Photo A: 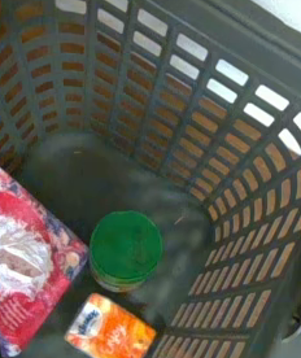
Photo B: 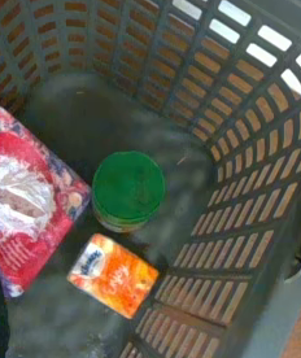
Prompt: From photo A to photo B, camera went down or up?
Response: Down.

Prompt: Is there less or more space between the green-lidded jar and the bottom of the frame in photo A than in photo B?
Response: Less.

